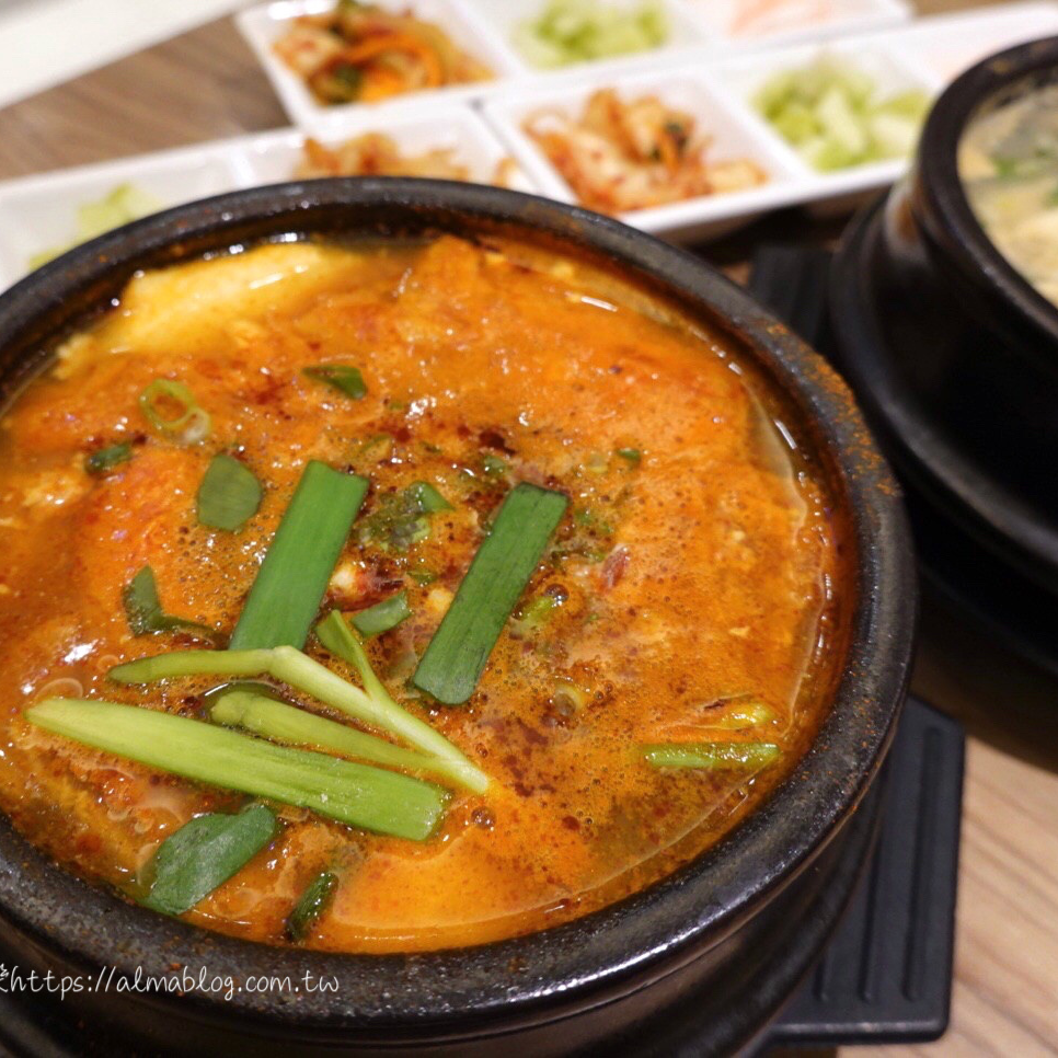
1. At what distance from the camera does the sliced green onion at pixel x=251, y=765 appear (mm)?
208 millimeters.
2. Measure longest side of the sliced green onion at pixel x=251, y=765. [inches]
2.5 inches.
